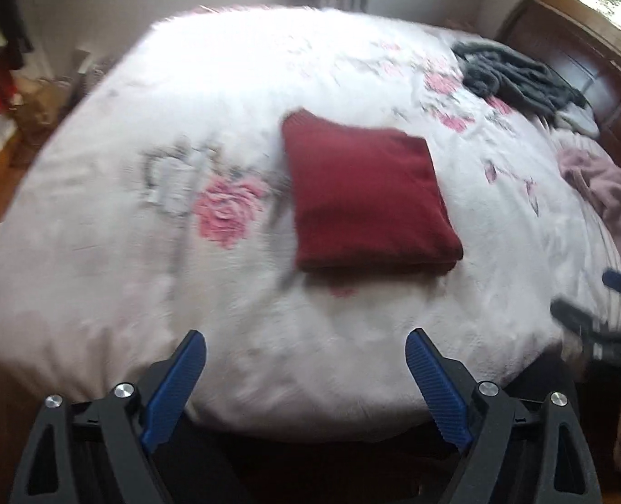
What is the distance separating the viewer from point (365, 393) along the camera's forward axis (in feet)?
0.918

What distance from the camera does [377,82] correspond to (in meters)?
0.657

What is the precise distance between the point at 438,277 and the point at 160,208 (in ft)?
1.330

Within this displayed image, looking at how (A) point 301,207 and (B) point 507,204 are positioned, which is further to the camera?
(B) point 507,204

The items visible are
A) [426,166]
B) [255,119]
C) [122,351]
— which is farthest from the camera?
[255,119]

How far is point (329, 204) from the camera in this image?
33.9cm

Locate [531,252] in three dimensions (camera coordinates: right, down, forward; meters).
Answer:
(0.399, -0.001, 0.392)

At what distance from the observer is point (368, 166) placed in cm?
37.8

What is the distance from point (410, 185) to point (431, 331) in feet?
0.656

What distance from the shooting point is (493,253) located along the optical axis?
383 millimetres

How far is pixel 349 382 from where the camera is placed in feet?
0.930

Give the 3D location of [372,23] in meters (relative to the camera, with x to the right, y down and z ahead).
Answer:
(0.300, -1.080, 0.971)

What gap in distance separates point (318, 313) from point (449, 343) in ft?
0.562

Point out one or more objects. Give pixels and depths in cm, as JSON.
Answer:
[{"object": "printed pink rose", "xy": [228, 209], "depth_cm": 37.0}, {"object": "dark red knitted garment", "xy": [364, 201], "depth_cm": 34.5}, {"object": "white floral bedspread", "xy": [259, 81], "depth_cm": 61.0}]

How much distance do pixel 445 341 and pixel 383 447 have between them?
1.316 ft

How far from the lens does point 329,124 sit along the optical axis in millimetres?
447

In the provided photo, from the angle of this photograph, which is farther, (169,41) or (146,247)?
(169,41)

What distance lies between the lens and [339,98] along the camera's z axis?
0.589m
